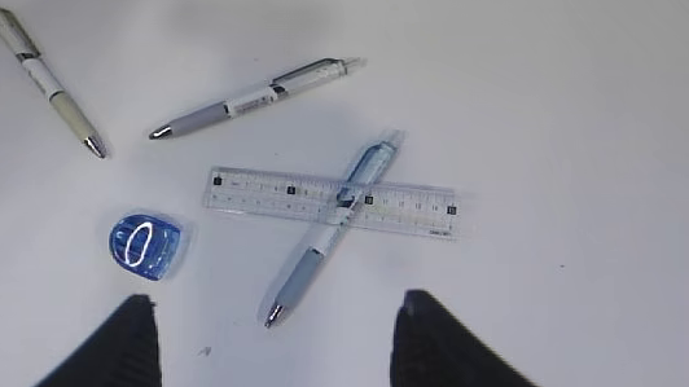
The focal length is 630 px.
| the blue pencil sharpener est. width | 42 millimetres |
